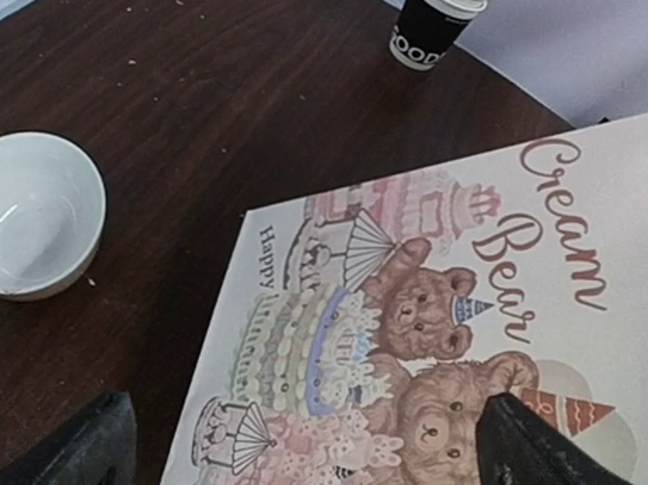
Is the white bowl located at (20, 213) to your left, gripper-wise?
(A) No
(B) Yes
(B) Yes
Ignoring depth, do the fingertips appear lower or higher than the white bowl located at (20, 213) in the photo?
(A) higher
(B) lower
(B) lower
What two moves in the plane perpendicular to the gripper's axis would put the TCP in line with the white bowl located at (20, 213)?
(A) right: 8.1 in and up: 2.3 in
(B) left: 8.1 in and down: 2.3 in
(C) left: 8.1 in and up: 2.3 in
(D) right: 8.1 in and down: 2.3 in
(B) left: 8.1 in and down: 2.3 in
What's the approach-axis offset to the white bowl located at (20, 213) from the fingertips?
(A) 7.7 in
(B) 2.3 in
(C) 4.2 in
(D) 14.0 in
(A) 7.7 in
